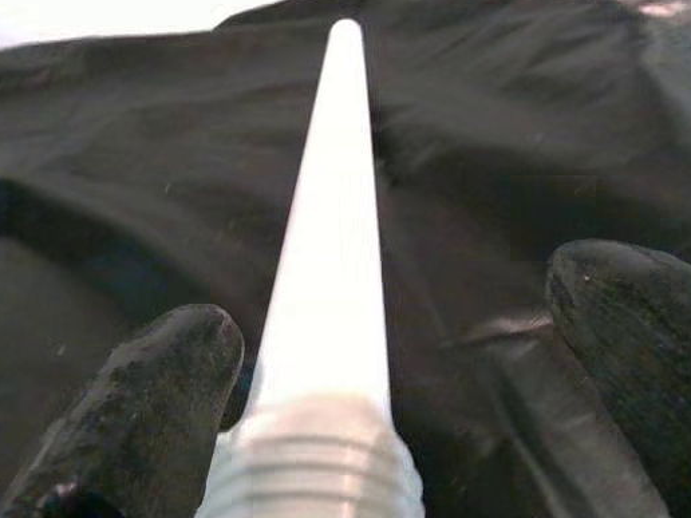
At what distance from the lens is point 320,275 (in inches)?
5.10

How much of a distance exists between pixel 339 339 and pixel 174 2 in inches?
13.94

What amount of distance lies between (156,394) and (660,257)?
75 millimetres

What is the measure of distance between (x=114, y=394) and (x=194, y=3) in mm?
383

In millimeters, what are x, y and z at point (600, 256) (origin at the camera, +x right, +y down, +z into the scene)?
(41, 0, 88)

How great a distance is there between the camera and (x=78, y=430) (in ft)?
0.203

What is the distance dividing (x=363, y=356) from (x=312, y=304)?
1.8 cm

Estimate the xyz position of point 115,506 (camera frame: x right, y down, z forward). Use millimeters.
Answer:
(-25, 27, 59)

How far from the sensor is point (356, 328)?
0.119 m

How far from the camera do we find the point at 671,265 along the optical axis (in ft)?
0.260

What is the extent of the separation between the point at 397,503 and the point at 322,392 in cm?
2.5

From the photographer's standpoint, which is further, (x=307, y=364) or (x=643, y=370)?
(x=307, y=364)

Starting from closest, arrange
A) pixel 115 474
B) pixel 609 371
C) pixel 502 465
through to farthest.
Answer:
1. pixel 115 474
2. pixel 609 371
3. pixel 502 465

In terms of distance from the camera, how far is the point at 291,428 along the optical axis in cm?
9.7

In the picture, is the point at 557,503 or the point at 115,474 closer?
the point at 115,474

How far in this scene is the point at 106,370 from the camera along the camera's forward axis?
0.073 metres

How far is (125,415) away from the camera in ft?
0.213

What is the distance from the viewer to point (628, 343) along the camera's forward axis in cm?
7.8

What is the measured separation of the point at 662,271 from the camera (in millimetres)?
78

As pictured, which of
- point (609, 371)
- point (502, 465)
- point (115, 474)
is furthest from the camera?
point (502, 465)

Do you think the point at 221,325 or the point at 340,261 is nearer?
the point at 221,325

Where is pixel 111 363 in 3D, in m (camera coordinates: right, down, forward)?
(-0.032, 0.014, 0.074)
